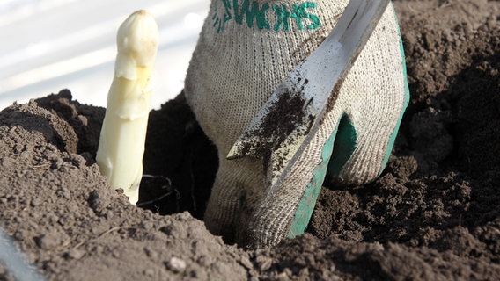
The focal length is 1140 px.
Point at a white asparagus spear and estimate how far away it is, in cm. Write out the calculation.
Location: (129, 104)
Edge pixels: (119, 187), (142, 10)
Size in pixels = √((142 − 119)² + (187 − 10)²) = 178 px
Actual size ≈ 10.0 cm
Depth = focal length × actual size ÷ size in pixels = 1140 × 10.0 ÷ 178 = 64.0 cm
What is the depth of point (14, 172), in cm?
64.6
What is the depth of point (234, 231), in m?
0.749
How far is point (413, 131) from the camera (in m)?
0.810
